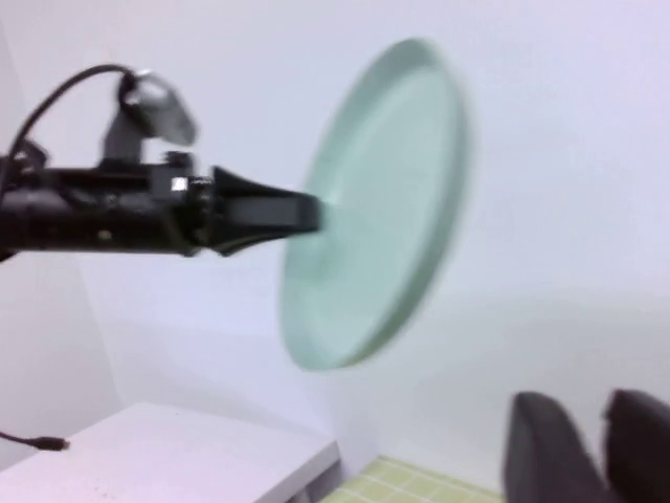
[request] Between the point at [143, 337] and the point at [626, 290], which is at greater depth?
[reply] the point at [143, 337]
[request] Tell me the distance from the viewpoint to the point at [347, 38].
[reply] 67.0 centimeters
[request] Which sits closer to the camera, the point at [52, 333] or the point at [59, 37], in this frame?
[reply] the point at [59, 37]
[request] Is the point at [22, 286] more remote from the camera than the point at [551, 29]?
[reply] yep
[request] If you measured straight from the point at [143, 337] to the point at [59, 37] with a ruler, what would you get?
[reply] 52.6 centimeters
